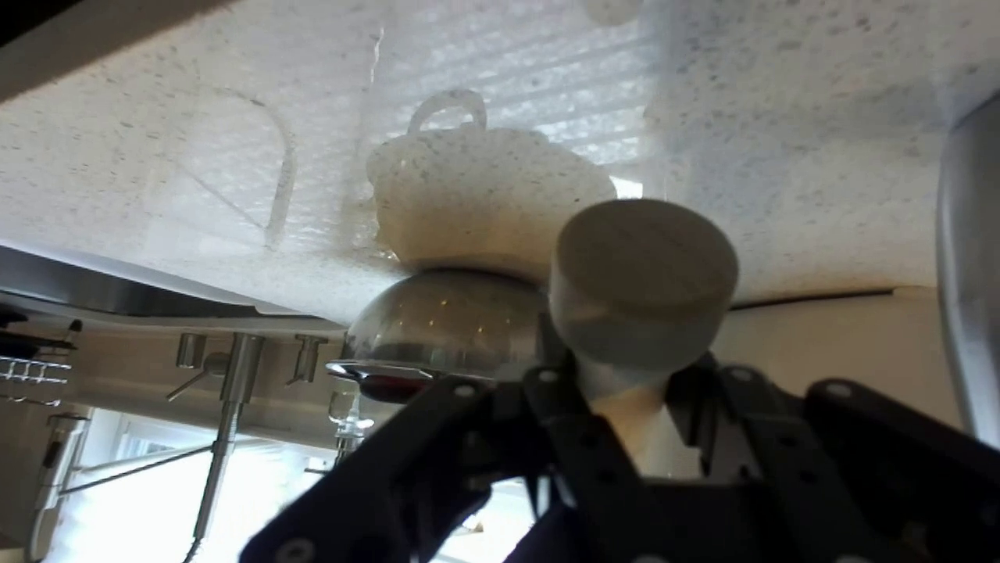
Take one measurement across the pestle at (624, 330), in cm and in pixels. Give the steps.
Physical size ~ 3.4 cm
Edge pixels: (551, 315), (708, 348)
Size in the image = sqrt((708 - 551)**2 + (348 - 315)**2) = 160 px
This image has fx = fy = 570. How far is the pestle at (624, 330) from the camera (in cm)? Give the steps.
Depth = focal length * physical size / size in the image = 570 * 3.4 / 160 = 12.1 cm
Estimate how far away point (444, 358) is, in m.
0.353
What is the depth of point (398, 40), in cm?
16.2
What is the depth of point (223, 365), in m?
1.039
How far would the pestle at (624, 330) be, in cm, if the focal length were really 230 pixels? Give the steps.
Depth = focal length * physical size / size in the image = 230 * 3.4 / 160 = 4.9 cm
